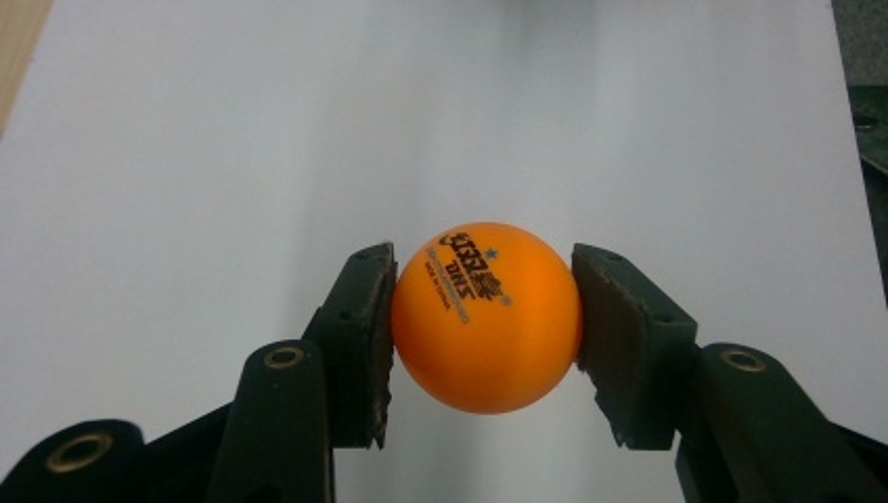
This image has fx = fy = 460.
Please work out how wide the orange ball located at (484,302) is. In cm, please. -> The orange ball located at (484,302): about 3.4 centimeters.
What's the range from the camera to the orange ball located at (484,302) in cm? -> That's 7.5 centimeters.
